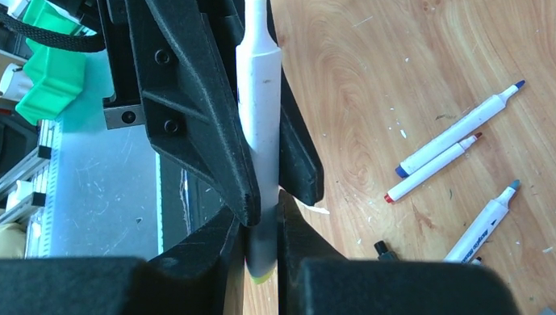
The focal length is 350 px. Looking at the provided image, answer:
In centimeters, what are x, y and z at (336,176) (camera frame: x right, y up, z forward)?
(5.5, -1.8, 32.9)

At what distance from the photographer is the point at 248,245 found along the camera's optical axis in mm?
115

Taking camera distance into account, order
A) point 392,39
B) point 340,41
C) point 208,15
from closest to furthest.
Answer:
1. point 208,15
2. point 392,39
3. point 340,41

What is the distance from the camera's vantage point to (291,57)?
1.316 ft

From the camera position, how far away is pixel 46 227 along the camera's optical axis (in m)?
0.688

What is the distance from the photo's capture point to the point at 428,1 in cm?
31.4

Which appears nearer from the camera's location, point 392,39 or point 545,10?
point 545,10

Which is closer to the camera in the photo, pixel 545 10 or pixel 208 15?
pixel 208 15

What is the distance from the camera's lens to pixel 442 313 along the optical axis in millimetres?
30

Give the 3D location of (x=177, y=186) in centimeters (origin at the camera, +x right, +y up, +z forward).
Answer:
(-13.3, -3.8, 46.3)

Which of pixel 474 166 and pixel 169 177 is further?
pixel 169 177

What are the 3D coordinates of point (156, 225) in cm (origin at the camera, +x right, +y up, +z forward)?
(-16.4, -9.2, 47.0)

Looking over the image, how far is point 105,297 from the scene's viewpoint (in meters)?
0.032

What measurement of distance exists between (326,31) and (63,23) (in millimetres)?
780

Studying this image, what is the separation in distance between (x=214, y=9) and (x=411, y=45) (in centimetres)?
24.1

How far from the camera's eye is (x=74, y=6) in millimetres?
187

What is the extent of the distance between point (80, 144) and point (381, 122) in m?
0.615

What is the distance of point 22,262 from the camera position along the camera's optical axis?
3.3 cm

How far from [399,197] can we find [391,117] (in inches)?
2.89

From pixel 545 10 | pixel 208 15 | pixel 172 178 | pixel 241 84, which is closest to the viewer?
pixel 241 84

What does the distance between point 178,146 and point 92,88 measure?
0.683 meters

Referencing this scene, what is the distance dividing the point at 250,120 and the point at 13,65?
4.337 m

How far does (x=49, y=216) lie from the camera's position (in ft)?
2.264
